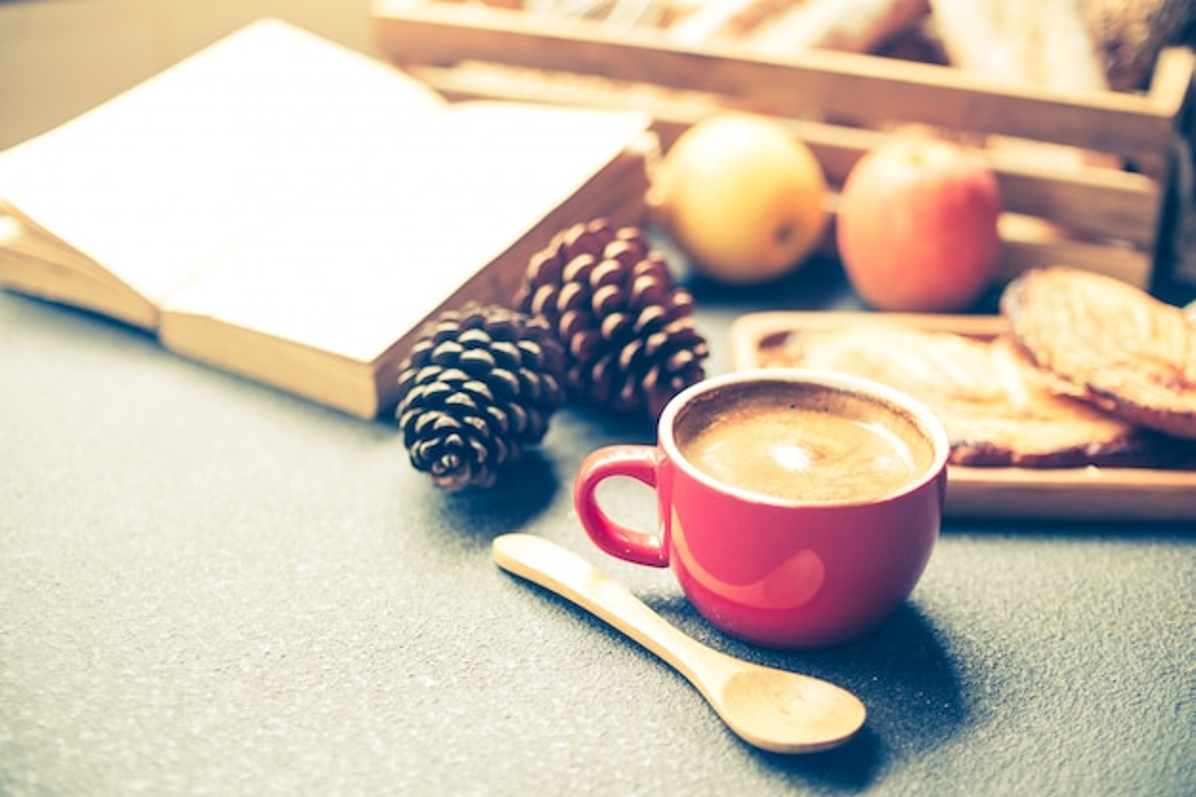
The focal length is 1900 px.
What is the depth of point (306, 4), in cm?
106.5
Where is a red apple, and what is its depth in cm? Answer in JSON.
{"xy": [919, 226], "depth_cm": 76.2}
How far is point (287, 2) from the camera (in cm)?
105.5
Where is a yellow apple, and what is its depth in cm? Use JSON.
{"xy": [740, 197], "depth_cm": 78.7}
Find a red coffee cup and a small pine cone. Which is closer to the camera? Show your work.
Red coffee cup: pixel (784, 503), depth ~ 55.0 cm
Small pine cone: pixel (616, 318), depth ~ 68.4 cm
Comparison: 55.0 < 68.4
Closer to the camera: red coffee cup
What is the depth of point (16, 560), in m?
0.629
